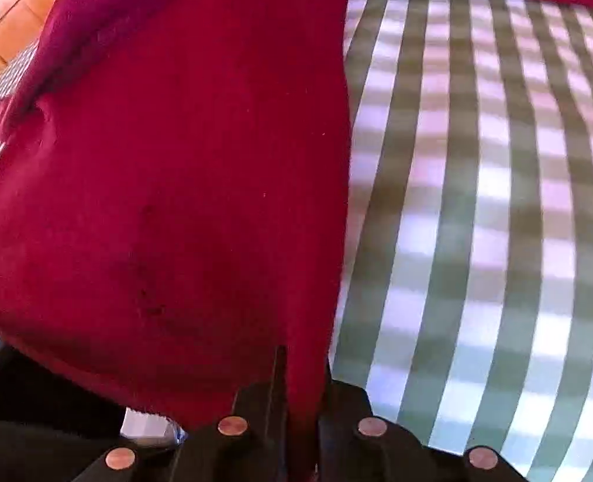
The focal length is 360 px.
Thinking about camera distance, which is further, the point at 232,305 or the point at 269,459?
the point at 232,305

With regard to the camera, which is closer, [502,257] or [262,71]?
[502,257]

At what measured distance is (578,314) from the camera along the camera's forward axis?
10.9 centimetres

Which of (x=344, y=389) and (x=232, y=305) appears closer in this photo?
(x=344, y=389)

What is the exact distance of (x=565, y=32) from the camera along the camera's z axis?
0.175m

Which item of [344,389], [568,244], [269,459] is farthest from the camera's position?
[568,244]

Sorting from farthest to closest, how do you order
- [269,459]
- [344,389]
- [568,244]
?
[568,244]
[344,389]
[269,459]

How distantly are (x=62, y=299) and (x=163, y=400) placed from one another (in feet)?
0.276

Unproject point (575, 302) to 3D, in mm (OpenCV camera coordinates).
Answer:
(110, 22, 111)

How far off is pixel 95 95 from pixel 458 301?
0.833ft

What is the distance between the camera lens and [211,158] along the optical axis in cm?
16.9

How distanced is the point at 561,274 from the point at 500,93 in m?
0.101

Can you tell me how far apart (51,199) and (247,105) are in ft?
0.464

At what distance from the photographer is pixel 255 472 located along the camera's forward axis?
63 mm

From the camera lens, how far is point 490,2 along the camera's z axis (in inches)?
7.96

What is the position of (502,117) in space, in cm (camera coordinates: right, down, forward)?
(10.1, -6.3, 15.2)

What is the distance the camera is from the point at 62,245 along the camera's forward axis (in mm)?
180

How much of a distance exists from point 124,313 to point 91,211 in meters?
0.068

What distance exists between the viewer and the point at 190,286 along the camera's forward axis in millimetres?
152

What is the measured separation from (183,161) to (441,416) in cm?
16.4

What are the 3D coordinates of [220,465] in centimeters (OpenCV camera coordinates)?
(-1.6, 4.6, 6.3)

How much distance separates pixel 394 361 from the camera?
130 millimetres

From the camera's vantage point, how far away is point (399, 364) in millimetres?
129
